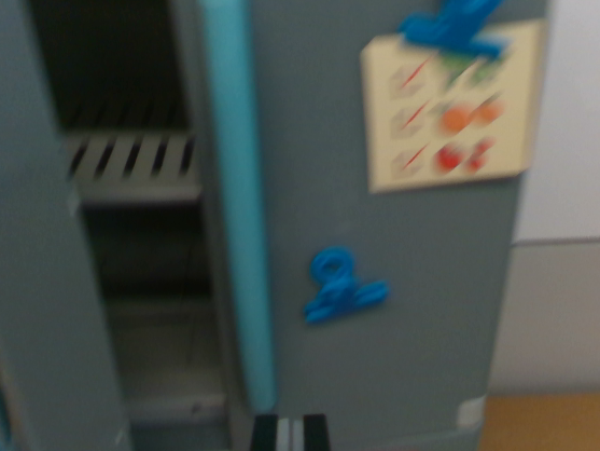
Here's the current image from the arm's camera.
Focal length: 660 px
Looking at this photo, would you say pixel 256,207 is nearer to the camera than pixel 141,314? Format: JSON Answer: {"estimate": true}
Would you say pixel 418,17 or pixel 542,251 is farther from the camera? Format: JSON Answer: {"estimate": "pixel 542,251"}
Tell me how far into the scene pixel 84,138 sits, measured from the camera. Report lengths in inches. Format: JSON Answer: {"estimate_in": 19.7}
